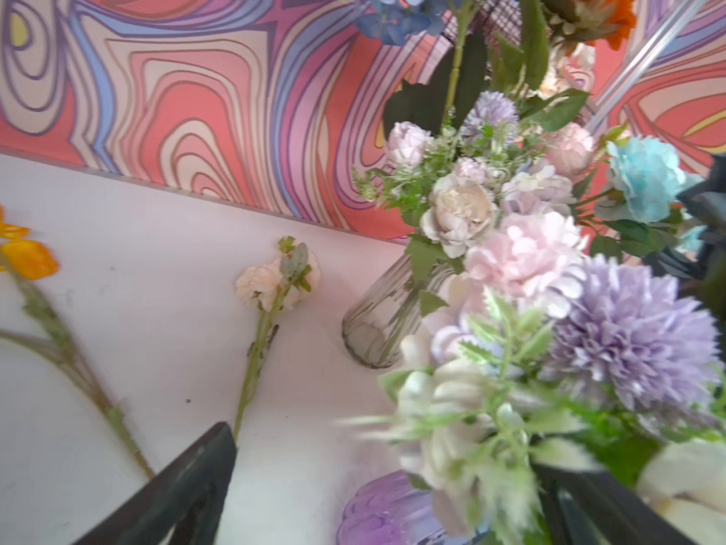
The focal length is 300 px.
How far back from the lens is pixel column 281, row 53? Answer: Approximately 460 mm
Compare the depth of pixel column 566, row 480 and pixel column 391, row 106. Which is farther? Answer: Pixel column 391, row 106
the depth at pixel column 653, row 52? Answer: Approximately 604 mm
What's the spatial distance between pixel column 181, row 94 and pixel column 240, row 185? Answer: Approximately 152 mm
How far into the scene is pixel column 240, row 185, counting from the camera? Answer: Approximately 571 mm
What's the depth to pixel column 410, row 94? Answer: Approximately 357 mm
Give the 3D distance separating pixel column 566, row 480 and pixel column 391, row 106. Answer: Approximately 377 mm
I'd like the distance from the camera to pixel column 181, row 94. Answer: Approximately 456 mm
